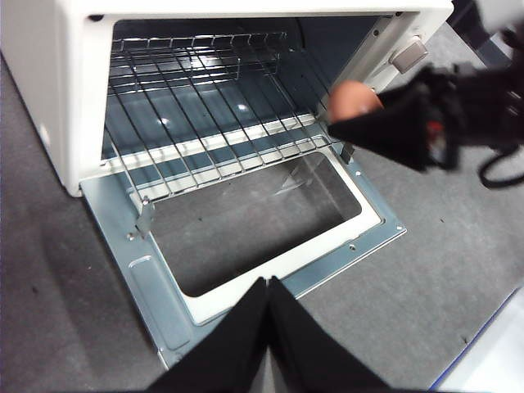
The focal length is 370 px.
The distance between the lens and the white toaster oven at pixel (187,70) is 18in.
